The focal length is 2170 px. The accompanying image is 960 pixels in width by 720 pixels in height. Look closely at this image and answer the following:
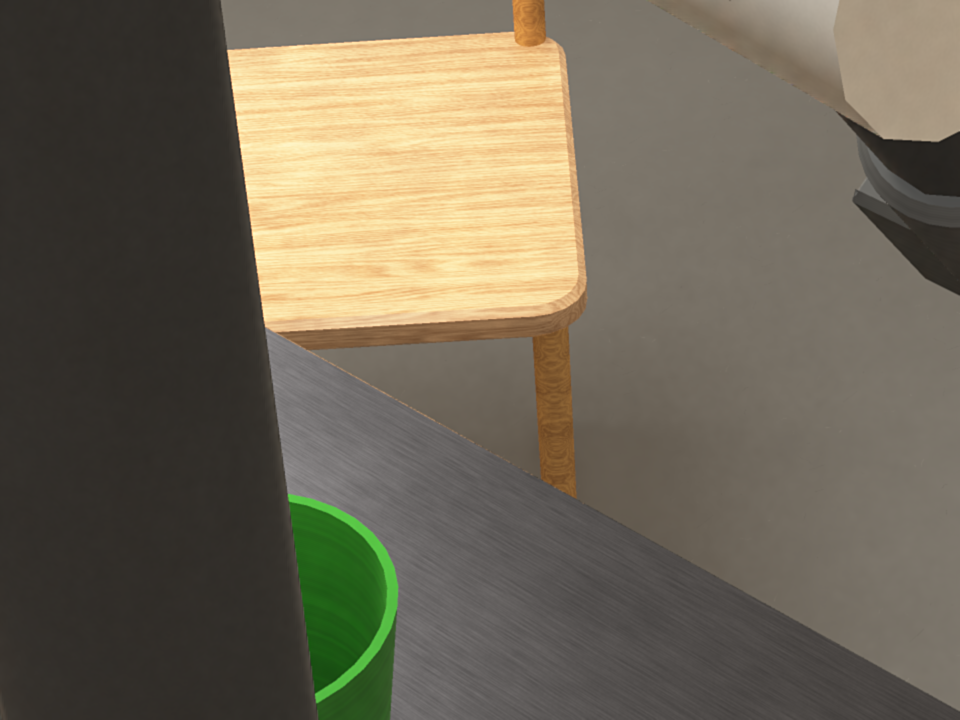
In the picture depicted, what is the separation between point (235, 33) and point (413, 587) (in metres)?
2.246

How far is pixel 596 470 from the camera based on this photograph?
2169 millimetres

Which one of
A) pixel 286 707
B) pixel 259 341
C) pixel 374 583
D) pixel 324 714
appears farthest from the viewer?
pixel 374 583

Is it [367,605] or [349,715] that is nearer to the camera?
[349,715]

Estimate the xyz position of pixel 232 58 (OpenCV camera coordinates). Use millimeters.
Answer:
(-222, -270, 1941)

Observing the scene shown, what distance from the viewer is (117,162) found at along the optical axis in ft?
0.907

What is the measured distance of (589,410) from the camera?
2.243 meters

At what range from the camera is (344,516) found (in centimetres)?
61.3

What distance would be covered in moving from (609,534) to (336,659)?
0.143 metres

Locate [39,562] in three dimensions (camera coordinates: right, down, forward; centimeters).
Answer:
(-6.4, 2.9, 31.5)

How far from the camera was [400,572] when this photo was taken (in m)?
0.743

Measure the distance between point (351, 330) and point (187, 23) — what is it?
1.356 meters

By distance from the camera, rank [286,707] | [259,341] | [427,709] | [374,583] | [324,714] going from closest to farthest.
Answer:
[259,341] < [286,707] < [324,714] < [374,583] < [427,709]

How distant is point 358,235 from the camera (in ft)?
5.621

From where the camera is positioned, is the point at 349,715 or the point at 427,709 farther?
the point at 427,709

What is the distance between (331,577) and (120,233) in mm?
354

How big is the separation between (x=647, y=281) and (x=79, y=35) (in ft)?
7.087

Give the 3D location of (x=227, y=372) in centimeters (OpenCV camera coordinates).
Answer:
(-3.6, 0.2, 30.9)

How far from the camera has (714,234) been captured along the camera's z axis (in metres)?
2.473

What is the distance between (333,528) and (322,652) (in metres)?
0.048

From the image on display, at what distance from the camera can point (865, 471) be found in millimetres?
2143

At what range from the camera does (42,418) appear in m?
0.297
